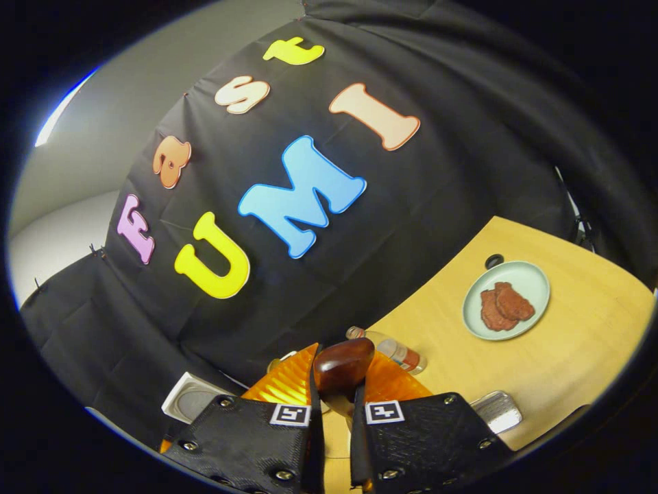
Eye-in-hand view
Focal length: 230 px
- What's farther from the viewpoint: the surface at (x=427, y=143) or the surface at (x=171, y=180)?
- Of the surface at (x=427, y=143) and the surface at (x=171, y=180), the camera is farther from the surface at (x=171, y=180).
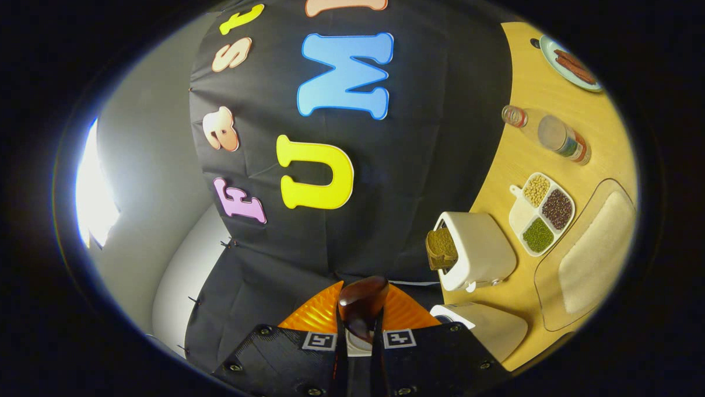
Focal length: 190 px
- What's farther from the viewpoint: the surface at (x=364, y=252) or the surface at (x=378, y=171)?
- Of the surface at (x=364, y=252) and the surface at (x=378, y=171), the camera is farther from the surface at (x=364, y=252).
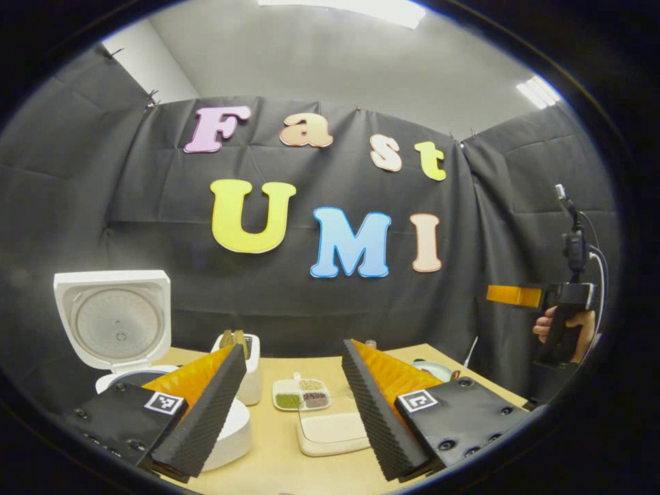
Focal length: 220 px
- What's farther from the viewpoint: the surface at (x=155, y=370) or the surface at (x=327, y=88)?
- Of the surface at (x=155, y=370) and the surface at (x=327, y=88), the camera is farther from the surface at (x=327, y=88).
